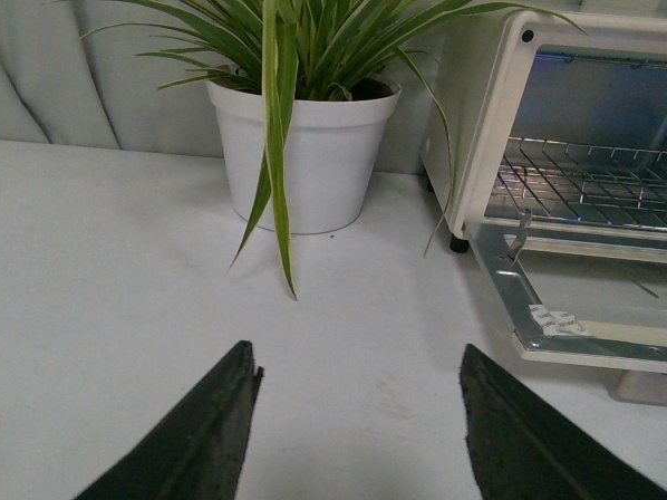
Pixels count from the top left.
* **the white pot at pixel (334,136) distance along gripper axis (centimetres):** 29.4
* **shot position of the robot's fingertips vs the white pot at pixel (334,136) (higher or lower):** lower
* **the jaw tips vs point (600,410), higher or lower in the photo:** higher
